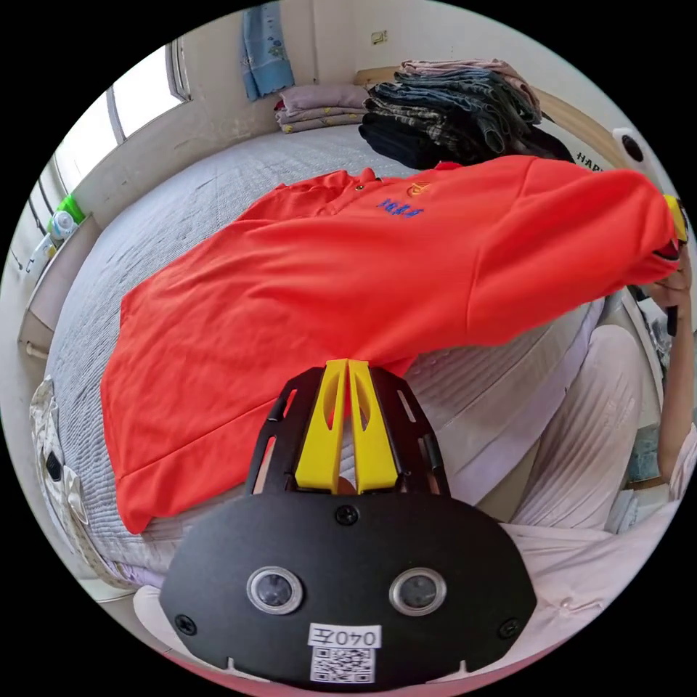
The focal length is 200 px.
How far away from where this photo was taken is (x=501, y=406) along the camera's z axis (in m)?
0.184

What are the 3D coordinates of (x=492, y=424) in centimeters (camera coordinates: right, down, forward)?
(14.6, 7.3, 17.9)

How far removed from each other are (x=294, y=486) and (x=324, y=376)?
5.8 cm

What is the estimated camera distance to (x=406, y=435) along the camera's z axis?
0.077 meters

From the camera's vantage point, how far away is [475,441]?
0.174 m

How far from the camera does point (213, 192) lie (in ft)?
1.501

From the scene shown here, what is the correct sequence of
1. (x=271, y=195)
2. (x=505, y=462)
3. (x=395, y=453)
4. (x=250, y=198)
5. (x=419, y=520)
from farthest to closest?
(x=250, y=198) > (x=271, y=195) > (x=505, y=462) > (x=395, y=453) > (x=419, y=520)

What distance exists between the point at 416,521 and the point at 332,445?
40 millimetres

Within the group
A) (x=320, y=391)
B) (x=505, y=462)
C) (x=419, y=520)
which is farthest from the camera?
(x=505, y=462)

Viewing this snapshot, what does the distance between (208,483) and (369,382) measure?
0.184 meters

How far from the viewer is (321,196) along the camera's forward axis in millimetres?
306

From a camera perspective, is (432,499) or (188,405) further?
(188,405)

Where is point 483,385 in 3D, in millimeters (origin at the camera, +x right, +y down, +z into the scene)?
(139, 32, 191)

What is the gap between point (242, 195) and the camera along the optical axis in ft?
1.331

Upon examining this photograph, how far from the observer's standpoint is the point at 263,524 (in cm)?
4.0

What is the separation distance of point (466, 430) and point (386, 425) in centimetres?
14.4

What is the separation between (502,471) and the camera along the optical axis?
6.46 inches

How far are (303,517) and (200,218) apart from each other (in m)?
0.648

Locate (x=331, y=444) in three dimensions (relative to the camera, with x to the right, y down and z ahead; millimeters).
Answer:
(-8, 34, 73)

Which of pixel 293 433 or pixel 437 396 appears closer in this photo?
pixel 293 433

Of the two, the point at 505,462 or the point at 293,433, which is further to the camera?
the point at 505,462

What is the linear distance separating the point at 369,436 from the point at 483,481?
0.183 metres

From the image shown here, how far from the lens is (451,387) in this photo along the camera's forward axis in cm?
18.8
